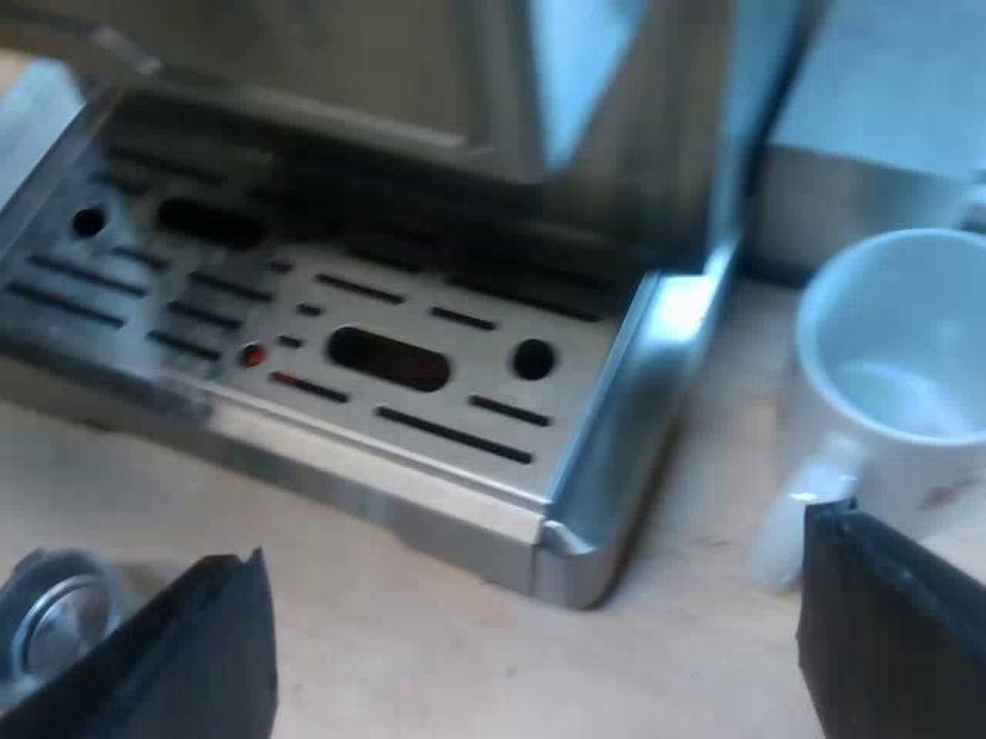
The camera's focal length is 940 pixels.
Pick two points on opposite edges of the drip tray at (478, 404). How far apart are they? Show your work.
Physical size ≈ 12.0 cm
Opposite edges: (291, 487), (370, 218)
Apparent size = sqrt((370 - 291)^2 + (487 - 218)^2) = 280 px
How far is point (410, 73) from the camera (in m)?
0.169
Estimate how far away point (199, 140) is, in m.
0.442
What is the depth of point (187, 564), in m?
0.407
